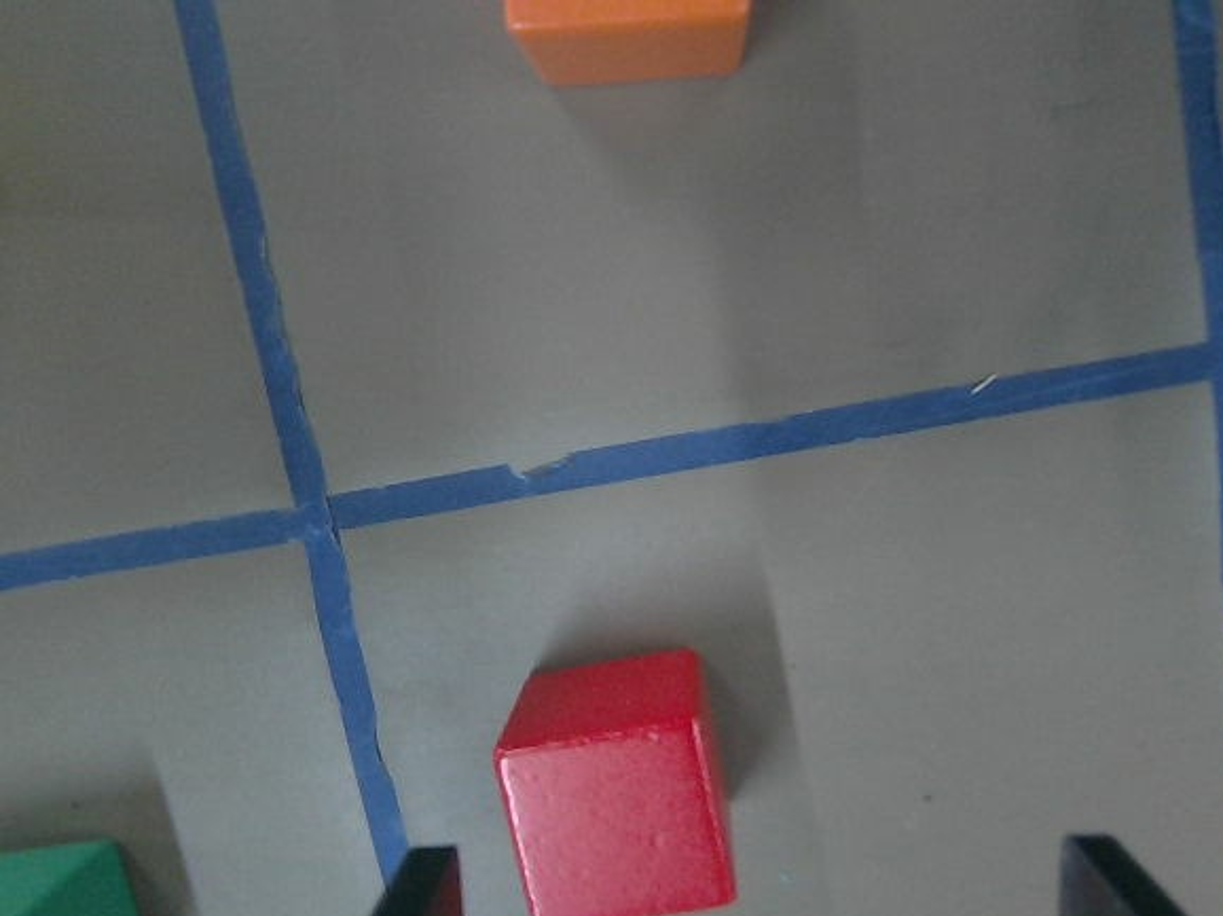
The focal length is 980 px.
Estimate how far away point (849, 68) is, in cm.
24.1
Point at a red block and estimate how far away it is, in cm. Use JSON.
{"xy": [604, 756], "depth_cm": 22.4}
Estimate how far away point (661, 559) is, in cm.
26.4
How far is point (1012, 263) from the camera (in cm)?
24.9
